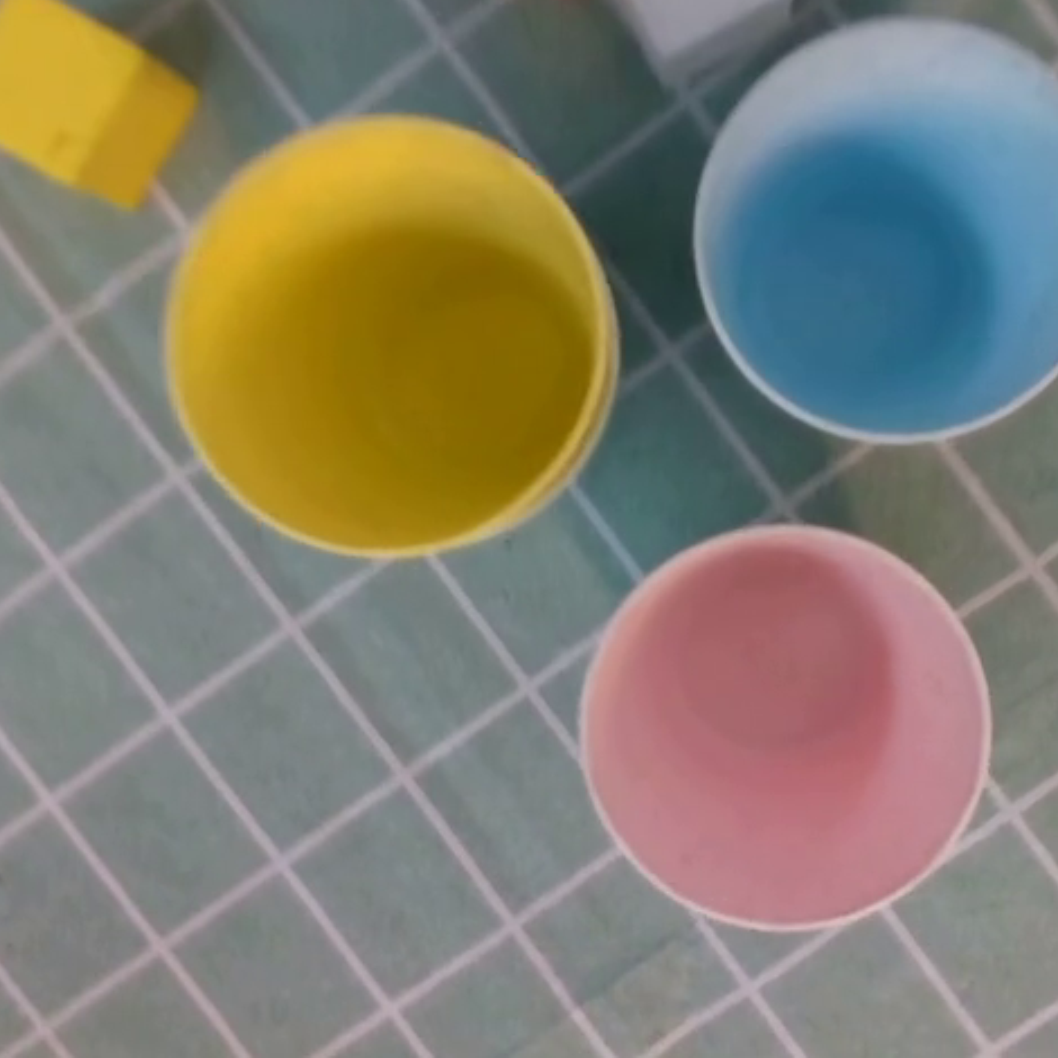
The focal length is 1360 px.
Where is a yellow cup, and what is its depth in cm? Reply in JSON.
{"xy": [395, 329], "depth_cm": 31.2}
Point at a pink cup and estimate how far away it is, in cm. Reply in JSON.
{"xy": [786, 723], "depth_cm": 32.2}
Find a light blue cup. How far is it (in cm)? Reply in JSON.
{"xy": [908, 228], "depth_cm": 31.4}
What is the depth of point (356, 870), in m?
0.335
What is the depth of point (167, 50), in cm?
32.6
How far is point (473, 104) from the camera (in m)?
0.324
